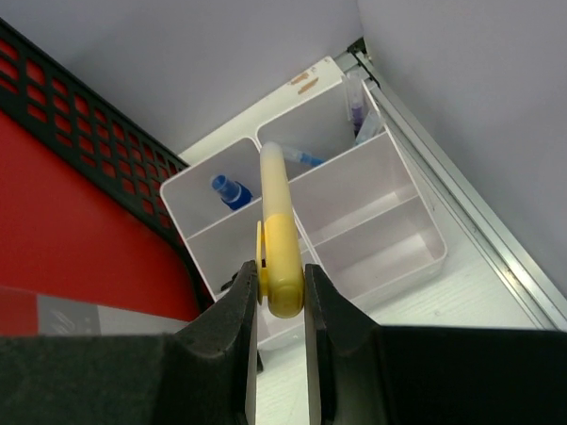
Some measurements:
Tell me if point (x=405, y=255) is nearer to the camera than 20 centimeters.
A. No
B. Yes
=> A.
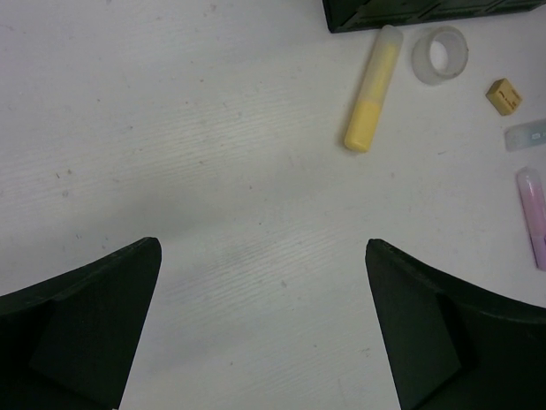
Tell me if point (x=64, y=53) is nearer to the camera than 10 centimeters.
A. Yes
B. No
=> B.
